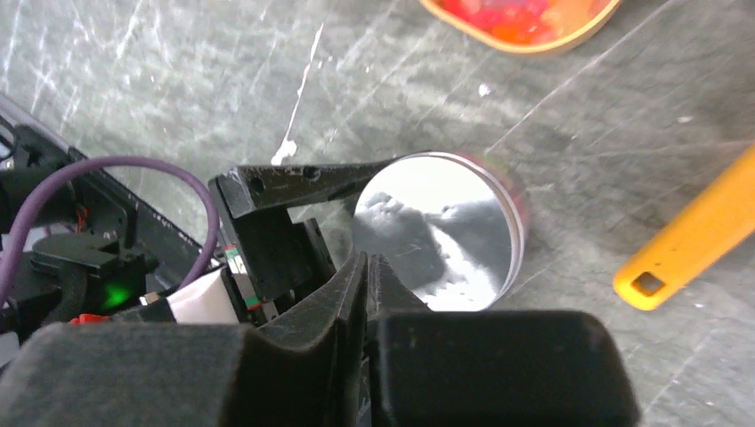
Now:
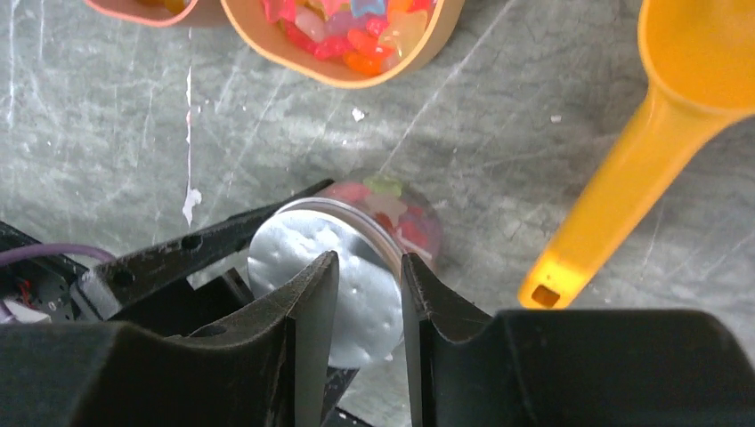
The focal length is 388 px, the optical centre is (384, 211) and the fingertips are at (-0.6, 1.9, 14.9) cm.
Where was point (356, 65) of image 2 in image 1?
[508, 37]
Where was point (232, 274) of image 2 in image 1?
[314, 223]
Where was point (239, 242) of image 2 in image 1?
[348, 185]
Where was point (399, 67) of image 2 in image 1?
[556, 42]
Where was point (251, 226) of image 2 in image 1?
[363, 173]
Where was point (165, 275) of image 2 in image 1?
[287, 194]
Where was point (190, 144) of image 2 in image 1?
[300, 97]
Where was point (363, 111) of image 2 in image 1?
[490, 88]
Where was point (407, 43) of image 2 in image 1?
[567, 23]
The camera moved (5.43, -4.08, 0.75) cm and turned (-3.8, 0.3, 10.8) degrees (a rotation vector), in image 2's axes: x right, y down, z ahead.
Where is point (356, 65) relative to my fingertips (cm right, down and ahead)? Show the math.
Same point in image 1: (508, 37)
Lens distortion: small
With the camera's turn undone = (508, 37) rotated by (3.8, -0.3, -10.8) degrees = (472, -15)
Parallax in x = 472 - 356 = 116 px
Pixels from centre = 472 - 384 = 88 px
Depth = (focal length * move right - pixels from centre * move ahead) / parallax = (388 * 5.43 - 88 * 0.75) / 116 = (2106.84 - 66) / 116 = 2040.84 / 116 = 17.6 cm
Right of the camera = (x - centre x) * depth / focal length = (356 - 384) * 17.6 / 388 = -1.3 cm
Down from the camera = (y - centre y) * depth / focal length = (65 - 211) * 17.6 / 388 = -6.6 cm
From the fingertips = (right, down, depth) - fingertips = (-1.3, -6.6, 17.6) - (-0.6, 1.9, 14.9) = (-0.7, -8.5, 2.7) cm
Between the fingers? no
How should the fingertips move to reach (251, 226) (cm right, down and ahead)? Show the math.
Same point in image 1: (363, 173)
Lens distortion: small
With the camera's turn undone = (363, 173) rotated by (3.8, -0.3, -10.8) degrees = (352, 152)
Parallax in x = 352 - 251 = 101 px
Pixels from centre = 352 - 384 = -32 px
Depth = (focal length * move right - pixels from centre * move ahead) / parallax = (388 * 5.43 - (-32) * 0.75) / 101 = (2106.84 - (-24)) / 101 = 2130.84 / 101 = 21.1 cm
Right of the camera = (x - centre x) * depth / focal length = (251 - 384) * 21.1 / 388 = -7.2 cm
Down from the camera = (y - centre y) * depth / focal length = (226 - 211) * 21.1 / 388 = 0.8 cm
From the fingertips = (right, down, depth) - fingertips = (-7.2, 0.8, 21.1) - (-0.6, 1.9, 14.9) = (-6.6, -1.1, 6.2) cm
Between the fingers? no
